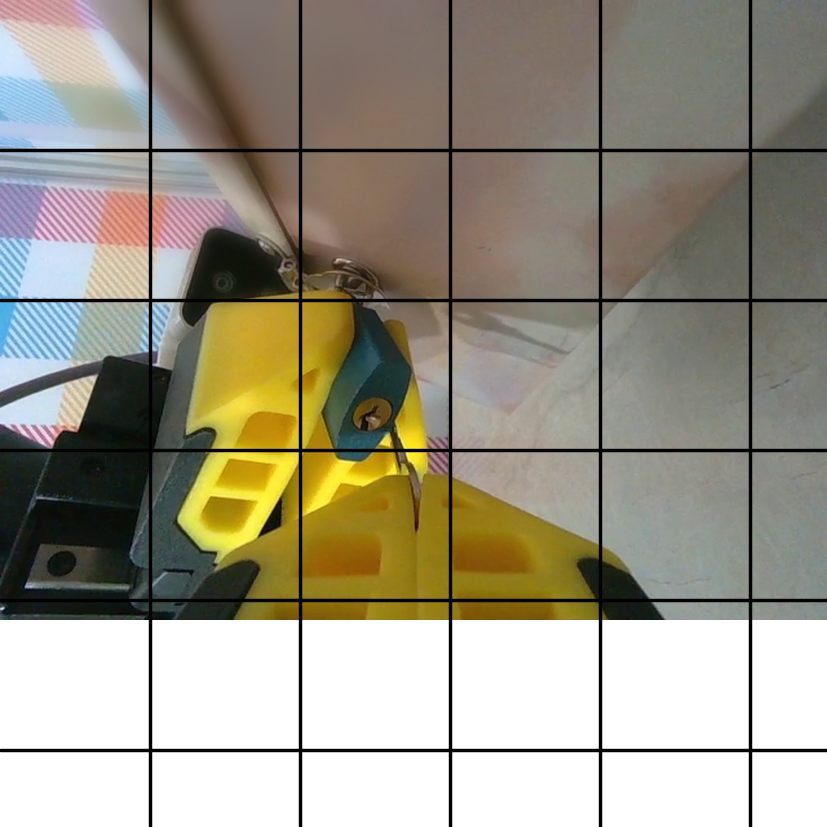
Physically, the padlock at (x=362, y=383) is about 2.8 cm in length.
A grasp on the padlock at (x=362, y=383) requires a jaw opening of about 1.5 cm.
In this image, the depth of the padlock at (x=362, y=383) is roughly 9.7 cm.
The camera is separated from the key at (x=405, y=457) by 11.7 cm.
